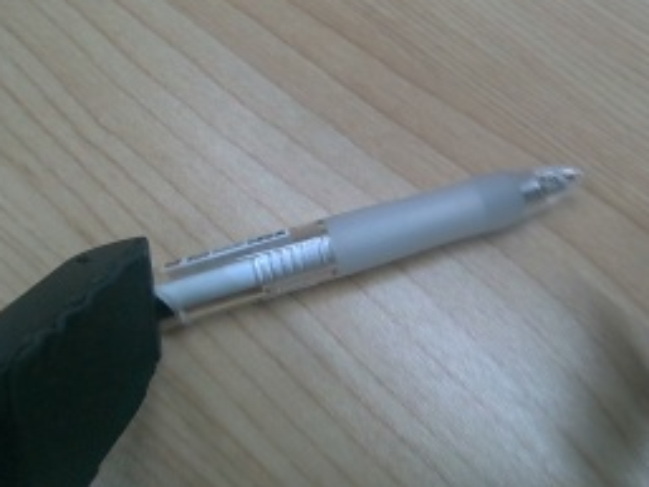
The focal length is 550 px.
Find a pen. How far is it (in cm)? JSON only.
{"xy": [382, 233], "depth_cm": 10.4}
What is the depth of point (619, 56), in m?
0.133
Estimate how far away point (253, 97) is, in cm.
12.8
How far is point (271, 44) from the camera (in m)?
0.134
